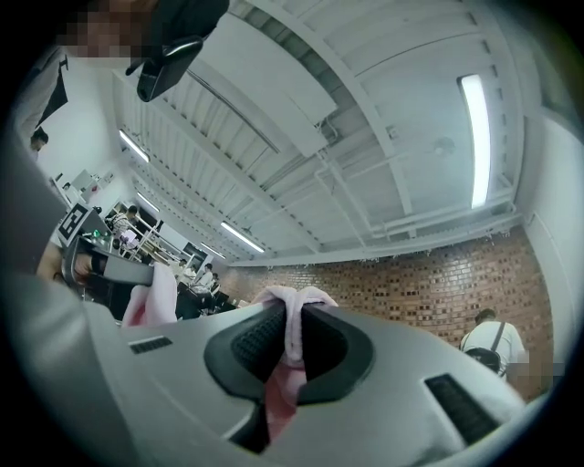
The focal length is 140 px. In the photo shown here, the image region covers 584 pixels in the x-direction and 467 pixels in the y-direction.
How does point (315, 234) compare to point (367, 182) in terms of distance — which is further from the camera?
point (315, 234)

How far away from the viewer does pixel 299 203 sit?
2136 mm

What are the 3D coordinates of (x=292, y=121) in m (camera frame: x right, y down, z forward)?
(-0.003, -0.862, 0.918)

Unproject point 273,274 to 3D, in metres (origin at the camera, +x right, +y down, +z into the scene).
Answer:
(-0.502, 1.119, 3.410)

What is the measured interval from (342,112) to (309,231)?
1.98 meters

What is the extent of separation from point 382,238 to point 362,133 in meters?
1.55

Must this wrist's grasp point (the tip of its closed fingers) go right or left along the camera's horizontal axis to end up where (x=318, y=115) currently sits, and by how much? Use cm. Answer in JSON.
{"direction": "right", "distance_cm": 20.0}

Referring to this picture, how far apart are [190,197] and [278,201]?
7.364 ft

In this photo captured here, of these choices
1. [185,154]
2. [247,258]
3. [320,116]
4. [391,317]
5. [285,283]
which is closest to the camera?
[320,116]

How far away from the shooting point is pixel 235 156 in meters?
1.73

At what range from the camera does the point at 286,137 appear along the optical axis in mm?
1066

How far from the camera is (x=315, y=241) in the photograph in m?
2.76

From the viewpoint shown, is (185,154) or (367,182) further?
(185,154)

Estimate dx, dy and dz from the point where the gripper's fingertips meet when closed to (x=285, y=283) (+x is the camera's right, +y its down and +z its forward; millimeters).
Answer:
(-163, 1110, 2801)

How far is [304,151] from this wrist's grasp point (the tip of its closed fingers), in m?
1.25

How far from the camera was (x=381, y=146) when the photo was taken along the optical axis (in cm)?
94.6

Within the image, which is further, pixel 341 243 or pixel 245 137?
pixel 341 243

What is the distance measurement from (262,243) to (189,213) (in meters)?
2.62

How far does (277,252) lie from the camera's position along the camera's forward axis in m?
3.92

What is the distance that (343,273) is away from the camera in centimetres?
209.3

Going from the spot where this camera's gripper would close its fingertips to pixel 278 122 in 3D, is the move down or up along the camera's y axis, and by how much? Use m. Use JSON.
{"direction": "up", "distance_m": 0.939}

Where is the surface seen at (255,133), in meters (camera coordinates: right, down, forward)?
(-0.447, -1.149, 1.395)

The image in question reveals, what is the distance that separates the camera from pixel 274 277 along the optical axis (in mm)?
3308

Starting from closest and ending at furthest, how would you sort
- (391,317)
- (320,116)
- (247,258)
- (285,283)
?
(320,116) < (391,317) < (285,283) < (247,258)

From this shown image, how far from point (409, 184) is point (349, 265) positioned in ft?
4.77

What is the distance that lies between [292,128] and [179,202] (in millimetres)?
4390

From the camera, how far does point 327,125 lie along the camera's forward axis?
44.13 inches
